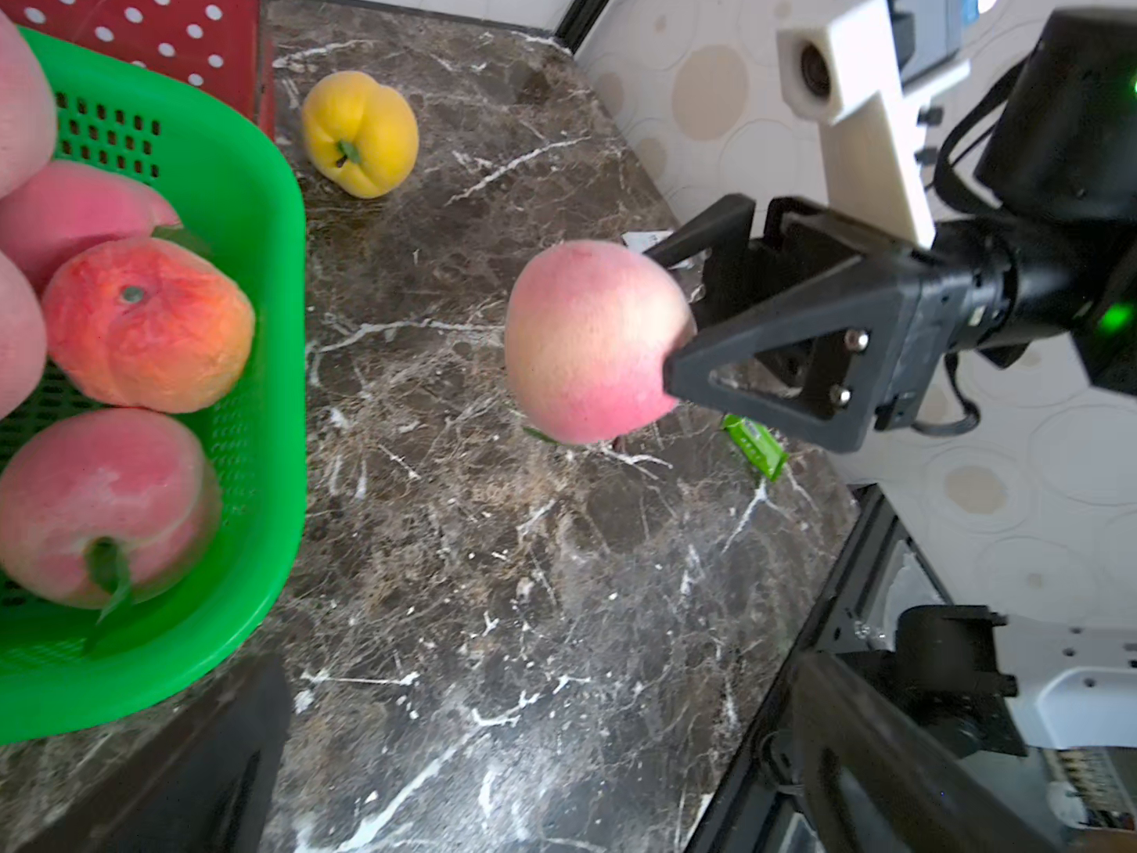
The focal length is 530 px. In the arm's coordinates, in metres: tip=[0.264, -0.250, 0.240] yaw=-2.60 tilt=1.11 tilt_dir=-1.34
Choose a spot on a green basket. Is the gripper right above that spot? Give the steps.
Green basket: pixel (6, 685)
Spot straight below the gripper: (295, 710)
Error right in the picture ≈ -0.098 m
Error up in the picture ≈ 0.003 m
Picture right, in the arm's axes = (cos(yaw), sin(yaw)) = (cos(-2.60), sin(-2.60)) = (-0.857, -0.516)
Picture up, in the arm's axes = (-sin(yaw), cos(yaw)) = (0.516, -0.857)
Move = error right × picture right + error up × picture up = -0.098 × (-0.857, -0.516) + 0.003 × (0.516, -0.857) = (0.086, 0.048) m
New position = tip + move = (0.264, -0.250) + (0.086, 0.048) = (0.350, -0.202) m
Length of the move = √(0.086² + 0.048²) = 0.098 m
Lined up (within 0.02 m)? 0.098 ≥ 0.02, so no
